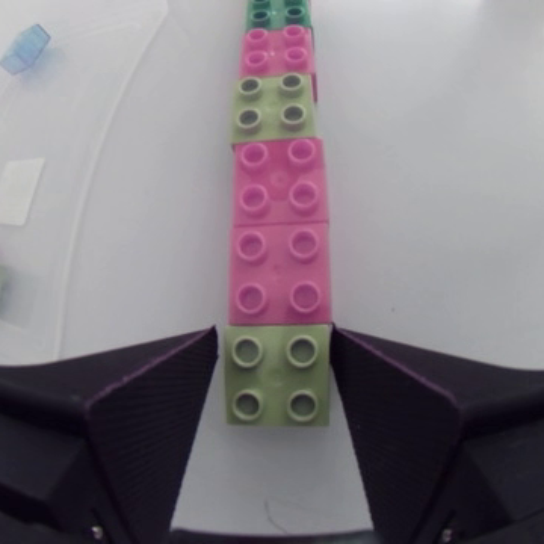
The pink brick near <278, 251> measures three centimetres across.
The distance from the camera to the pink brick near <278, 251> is eleven centimetres.
